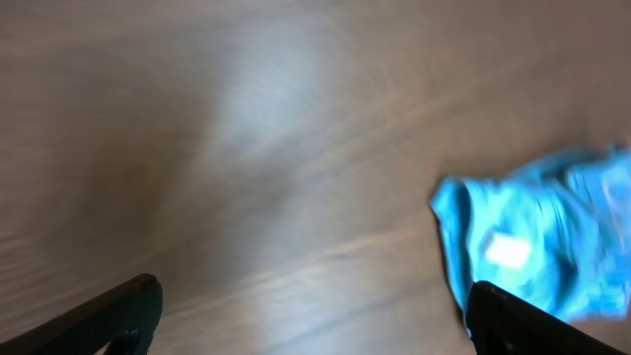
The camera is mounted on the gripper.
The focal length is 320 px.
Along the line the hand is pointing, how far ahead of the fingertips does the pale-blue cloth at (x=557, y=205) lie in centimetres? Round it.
21
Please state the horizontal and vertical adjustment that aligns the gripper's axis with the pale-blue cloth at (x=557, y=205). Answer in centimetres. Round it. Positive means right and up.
(25, -10)
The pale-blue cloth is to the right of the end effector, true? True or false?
True
